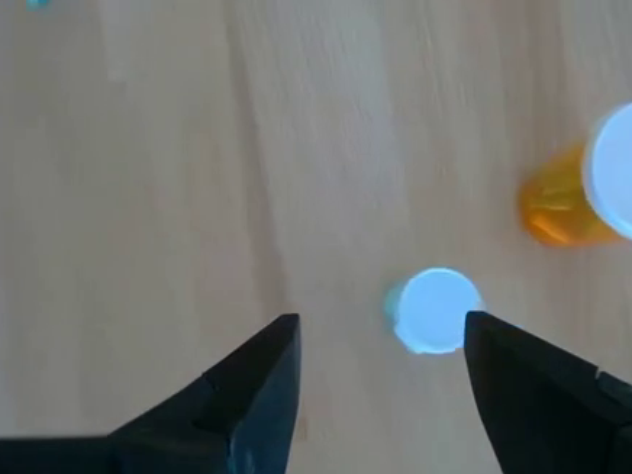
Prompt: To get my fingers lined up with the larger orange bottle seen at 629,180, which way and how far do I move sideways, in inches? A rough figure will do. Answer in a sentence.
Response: To line the gripper up with the larger orange bottle seen at 629,180, it needs to move 3 inches to the right.

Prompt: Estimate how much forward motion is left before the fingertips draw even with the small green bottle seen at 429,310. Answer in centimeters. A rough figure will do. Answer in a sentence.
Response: Along the gripper's pointing direction, the small green bottle seen at 429,310 lies ahead of the fingertips by 3 centimeters.

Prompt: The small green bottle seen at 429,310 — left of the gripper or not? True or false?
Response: False

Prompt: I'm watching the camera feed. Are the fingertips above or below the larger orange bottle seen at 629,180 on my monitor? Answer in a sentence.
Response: In the photo, the fingertips are below the larger orange bottle seen at 629,180.

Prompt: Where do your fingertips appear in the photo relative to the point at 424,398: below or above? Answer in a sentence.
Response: In the photo, the fingertips are above the point at 424,398.

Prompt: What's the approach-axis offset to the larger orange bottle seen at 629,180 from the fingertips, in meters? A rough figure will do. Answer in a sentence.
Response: In the pointing direction, the distance still to close between the jaws and the larger orange bottle seen at 629,180 is 0.04 meters.

